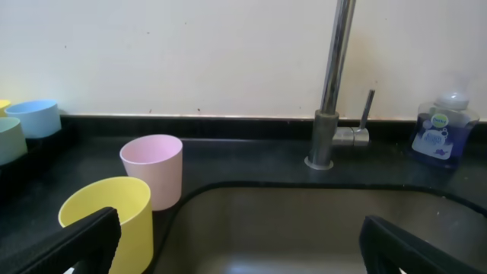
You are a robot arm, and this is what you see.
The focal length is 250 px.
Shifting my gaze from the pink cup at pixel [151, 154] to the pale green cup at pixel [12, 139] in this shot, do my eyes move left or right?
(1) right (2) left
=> 2
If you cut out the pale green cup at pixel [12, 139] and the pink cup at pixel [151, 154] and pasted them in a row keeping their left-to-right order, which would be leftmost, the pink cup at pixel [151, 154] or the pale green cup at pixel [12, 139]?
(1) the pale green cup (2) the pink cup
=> 1
